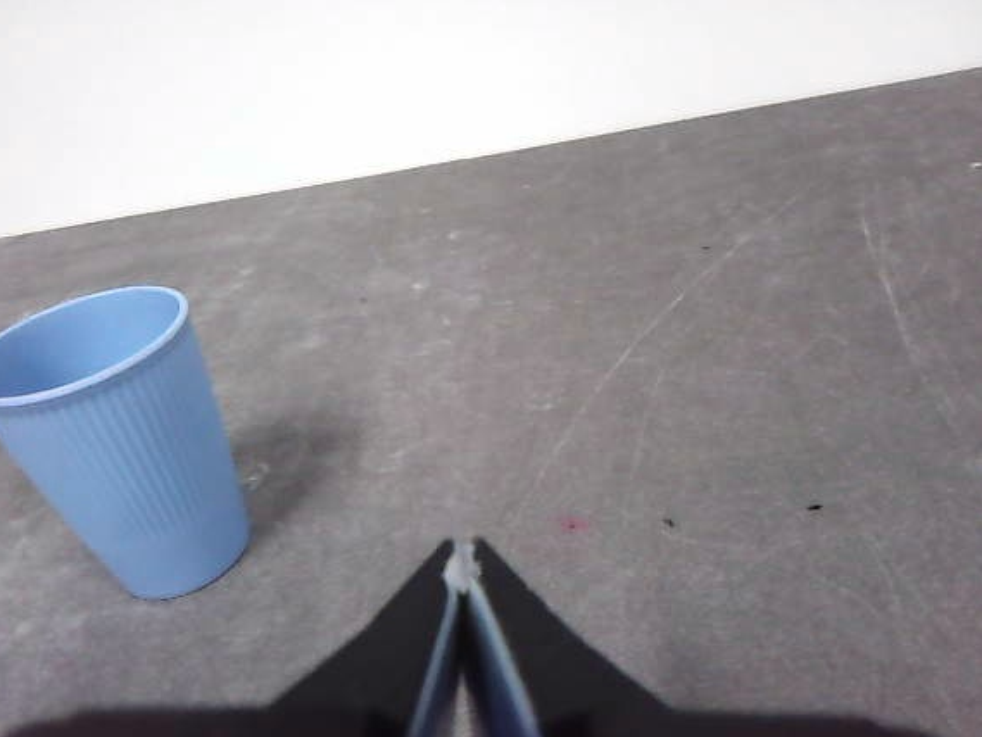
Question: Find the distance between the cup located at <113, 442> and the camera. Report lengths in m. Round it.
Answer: ~0.26 meters.

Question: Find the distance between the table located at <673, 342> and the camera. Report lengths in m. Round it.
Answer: ~0.39 meters.

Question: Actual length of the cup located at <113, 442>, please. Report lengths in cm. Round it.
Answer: ~12 centimeters.

